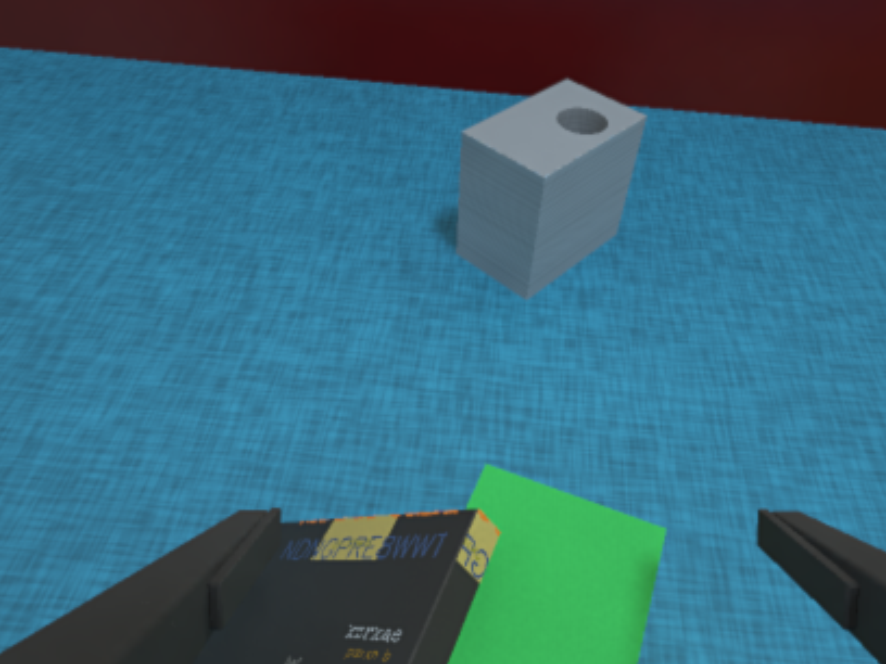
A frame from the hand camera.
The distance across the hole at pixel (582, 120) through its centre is 2.4 cm.
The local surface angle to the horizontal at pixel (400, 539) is 40°.
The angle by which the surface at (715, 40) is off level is 90°.
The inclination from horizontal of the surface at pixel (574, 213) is 90°.
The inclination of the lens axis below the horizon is 46°.
